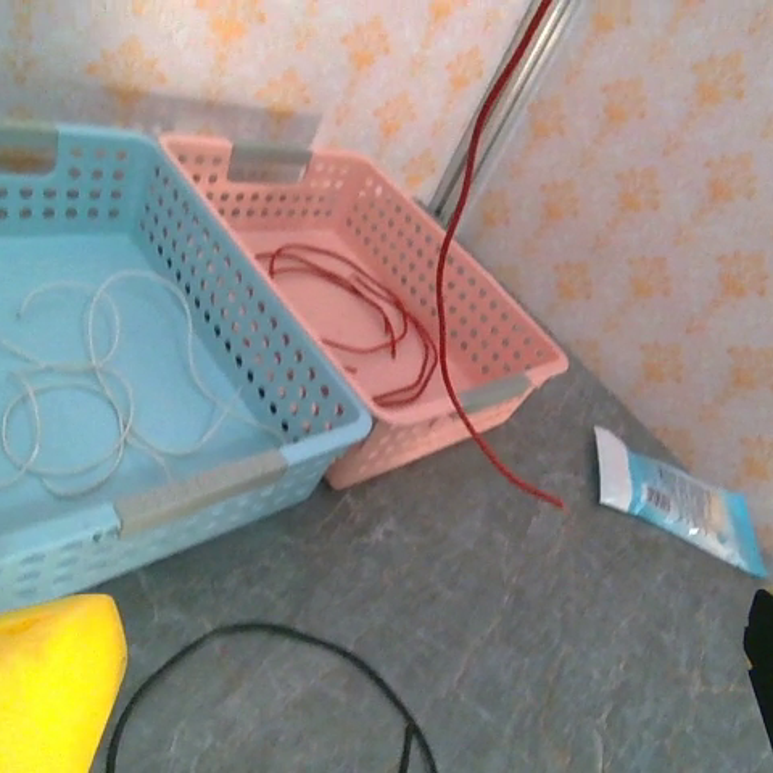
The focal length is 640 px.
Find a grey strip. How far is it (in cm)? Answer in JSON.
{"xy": [153, 508], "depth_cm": 25.5}
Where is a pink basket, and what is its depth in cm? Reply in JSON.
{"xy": [332, 202], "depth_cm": 61.1}
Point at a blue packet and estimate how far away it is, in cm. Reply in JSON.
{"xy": [644, 487], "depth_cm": 54.0}
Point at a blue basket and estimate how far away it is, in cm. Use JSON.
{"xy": [28, 208], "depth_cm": 42.8}
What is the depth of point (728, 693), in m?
0.440
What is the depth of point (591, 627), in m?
0.427
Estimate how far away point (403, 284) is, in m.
0.592
